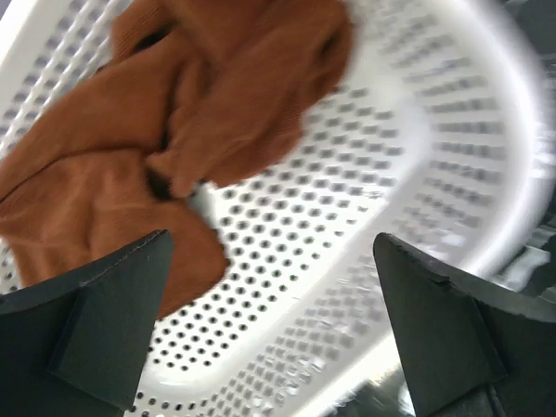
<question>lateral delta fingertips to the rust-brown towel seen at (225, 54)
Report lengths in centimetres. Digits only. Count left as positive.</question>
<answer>+2.7</answer>
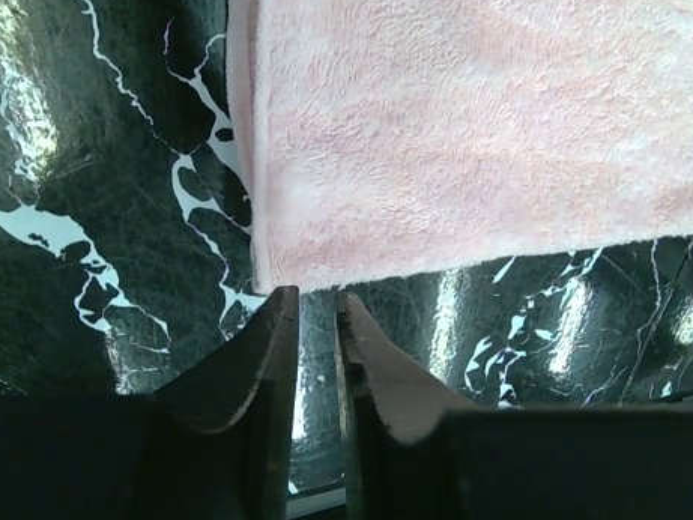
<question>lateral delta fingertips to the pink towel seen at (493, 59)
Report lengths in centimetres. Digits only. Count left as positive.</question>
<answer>-5.1</answer>
